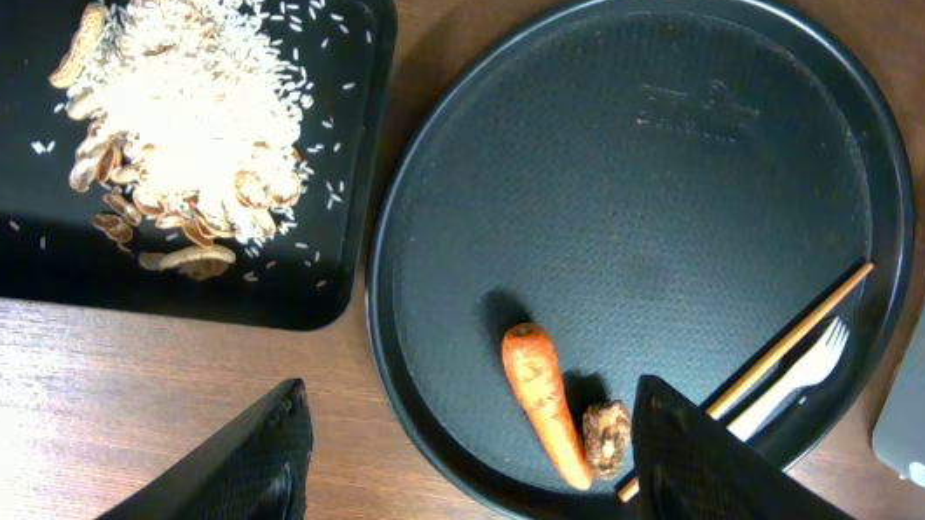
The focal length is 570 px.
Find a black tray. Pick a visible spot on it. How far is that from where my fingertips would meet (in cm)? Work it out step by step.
Where the fingertips would meet: at (471, 407), depth ≈ 9.5 cm
Black tray: at (651, 185), depth ≈ 35.5 cm
Forward = object depth − fingertip depth = 35.5 − 9.5 = 26.0 cm
Right of the fingertips ≈ 11.1 cm
Down from the fingertips ≈ -4.7 cm
Distance = √(forward² + right² + down²) = √(26.0² + 11.1² + (-4.7)²) = 28.7 cm
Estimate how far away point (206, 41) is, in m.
0.288
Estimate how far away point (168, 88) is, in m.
0.281
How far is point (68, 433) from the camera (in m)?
0.331
